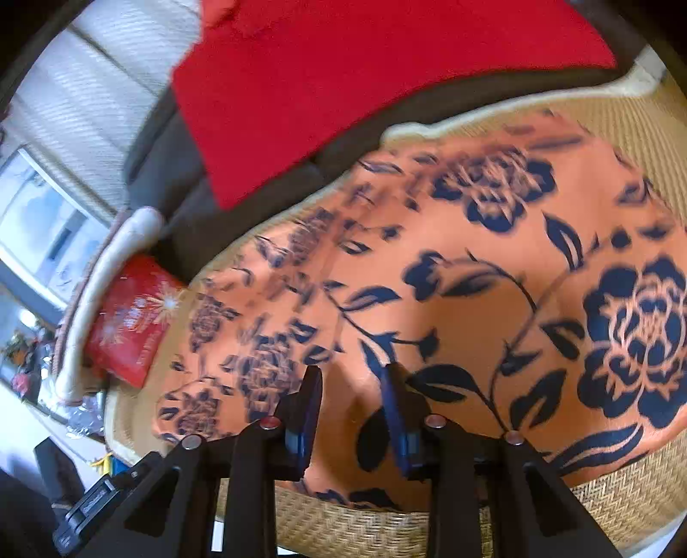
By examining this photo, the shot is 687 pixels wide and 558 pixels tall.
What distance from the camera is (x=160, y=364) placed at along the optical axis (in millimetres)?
491

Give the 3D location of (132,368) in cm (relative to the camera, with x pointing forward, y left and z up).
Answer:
(46.3, 51.2, -15.9)

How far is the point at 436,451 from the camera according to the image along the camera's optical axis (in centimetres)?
6.6

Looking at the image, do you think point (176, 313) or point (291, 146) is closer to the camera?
point (291, 146)

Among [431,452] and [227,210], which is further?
[227,210]

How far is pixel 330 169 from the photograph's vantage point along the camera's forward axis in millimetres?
411

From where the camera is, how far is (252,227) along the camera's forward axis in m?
0.512

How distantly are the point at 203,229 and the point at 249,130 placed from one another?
0.848 ft

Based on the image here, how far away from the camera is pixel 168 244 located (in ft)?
1.949

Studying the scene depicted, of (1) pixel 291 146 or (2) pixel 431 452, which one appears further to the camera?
(1) pixel 291 146

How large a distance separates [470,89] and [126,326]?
2.725 feet

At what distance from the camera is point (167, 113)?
0.450m

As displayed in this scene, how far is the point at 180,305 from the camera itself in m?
0.600

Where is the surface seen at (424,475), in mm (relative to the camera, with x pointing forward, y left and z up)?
(64, -23, -52)

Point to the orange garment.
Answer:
(472, 279)

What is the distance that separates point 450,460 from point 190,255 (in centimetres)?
70.8

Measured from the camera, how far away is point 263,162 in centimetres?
42.2

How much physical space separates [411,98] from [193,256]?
0.597 metres
